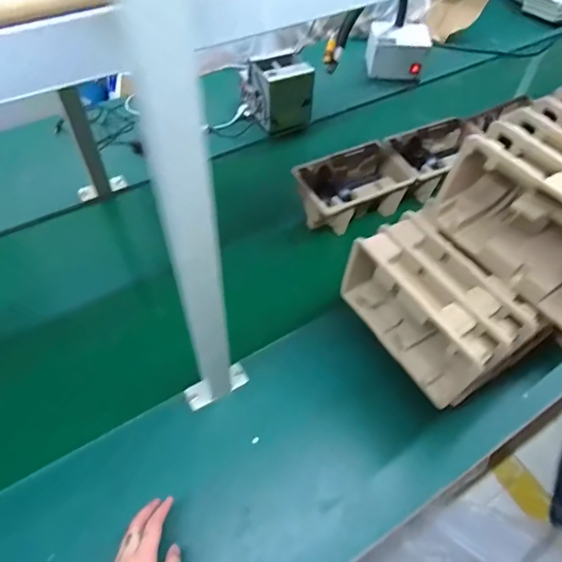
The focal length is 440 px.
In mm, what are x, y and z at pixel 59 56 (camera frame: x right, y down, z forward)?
(-136, -137, 270)

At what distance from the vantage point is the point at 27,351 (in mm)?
1133

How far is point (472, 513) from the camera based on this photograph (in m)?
1.235

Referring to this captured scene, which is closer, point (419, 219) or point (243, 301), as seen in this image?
point (419, 219)

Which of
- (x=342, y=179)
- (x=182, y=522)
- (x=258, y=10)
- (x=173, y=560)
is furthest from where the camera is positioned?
(x=342, y=179)

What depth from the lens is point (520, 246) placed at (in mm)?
557

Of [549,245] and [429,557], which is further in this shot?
[429,557]

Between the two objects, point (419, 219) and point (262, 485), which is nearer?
point (419, 219)

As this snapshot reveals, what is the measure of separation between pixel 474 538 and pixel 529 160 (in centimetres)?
110.6

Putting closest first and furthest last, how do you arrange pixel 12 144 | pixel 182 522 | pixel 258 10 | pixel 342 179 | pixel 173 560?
pixel 258 10, pixel 173 560, pixel 182 522, pixel 342 179, pixel 12 144

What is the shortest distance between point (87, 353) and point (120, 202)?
1.580 ft

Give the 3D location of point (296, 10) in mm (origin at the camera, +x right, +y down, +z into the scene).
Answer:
(12, -206, 337)

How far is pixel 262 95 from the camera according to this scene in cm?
109.0

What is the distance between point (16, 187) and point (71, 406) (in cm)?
63.4

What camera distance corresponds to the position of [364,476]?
0.686 meters

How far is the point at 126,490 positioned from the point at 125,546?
19.1 centimetres

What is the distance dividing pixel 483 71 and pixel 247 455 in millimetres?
1466

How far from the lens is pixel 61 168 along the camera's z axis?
1067 millimetres

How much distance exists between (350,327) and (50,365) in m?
0.850

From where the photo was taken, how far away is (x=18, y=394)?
115.7 cm

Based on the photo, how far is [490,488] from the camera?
132.7 cm

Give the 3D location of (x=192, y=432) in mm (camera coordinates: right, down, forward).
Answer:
(-145, 250, 725)

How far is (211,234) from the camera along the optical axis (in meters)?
0.414
